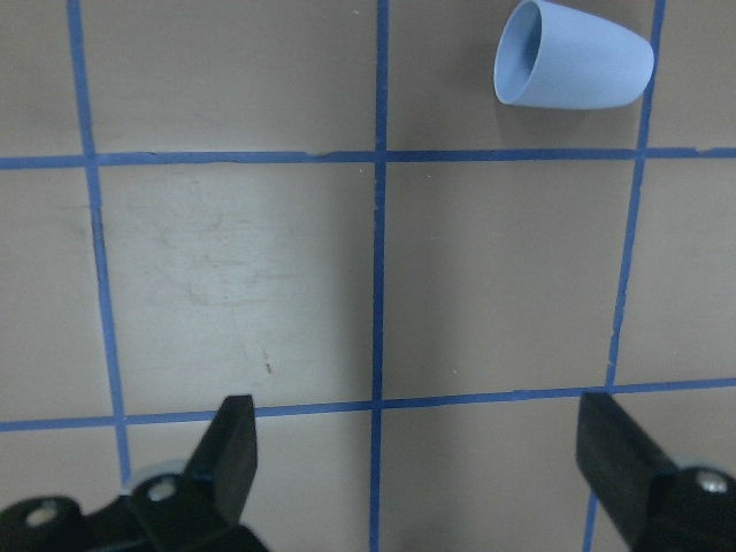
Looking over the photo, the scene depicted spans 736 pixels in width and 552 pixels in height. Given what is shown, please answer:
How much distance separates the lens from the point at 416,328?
48.2 centimetres

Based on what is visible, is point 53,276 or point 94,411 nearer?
point 53,276

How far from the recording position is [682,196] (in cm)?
51.6

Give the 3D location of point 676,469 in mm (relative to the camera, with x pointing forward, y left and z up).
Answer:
(104, -59, -38)

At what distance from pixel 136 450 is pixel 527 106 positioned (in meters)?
0.45

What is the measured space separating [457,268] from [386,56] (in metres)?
0.19

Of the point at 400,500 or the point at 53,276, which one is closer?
the point at 53,276

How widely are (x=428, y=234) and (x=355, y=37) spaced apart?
0.561 ft

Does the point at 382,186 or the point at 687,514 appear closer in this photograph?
the point at 687,514

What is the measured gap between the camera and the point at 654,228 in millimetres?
516

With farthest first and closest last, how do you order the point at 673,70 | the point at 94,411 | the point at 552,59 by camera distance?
the point at 673,70 → the point at 94,411 → the point at 552,59

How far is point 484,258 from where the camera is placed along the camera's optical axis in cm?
48.3

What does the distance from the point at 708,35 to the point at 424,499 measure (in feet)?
1.69

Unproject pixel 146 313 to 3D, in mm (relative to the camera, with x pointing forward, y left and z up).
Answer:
(431, 184, -31)

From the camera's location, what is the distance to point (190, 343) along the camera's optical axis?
443mm

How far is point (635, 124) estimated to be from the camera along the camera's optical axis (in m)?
0.49

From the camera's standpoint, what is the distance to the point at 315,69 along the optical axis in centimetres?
42.0

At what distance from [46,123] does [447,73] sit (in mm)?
313

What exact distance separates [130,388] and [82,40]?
0.888 ft

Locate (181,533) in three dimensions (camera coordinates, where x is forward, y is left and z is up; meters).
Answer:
(0.086, 0.031, -0.042)

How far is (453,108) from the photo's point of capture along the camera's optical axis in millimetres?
450

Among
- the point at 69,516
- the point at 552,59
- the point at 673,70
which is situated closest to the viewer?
the point at 69,516

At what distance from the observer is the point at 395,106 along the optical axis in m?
0.44
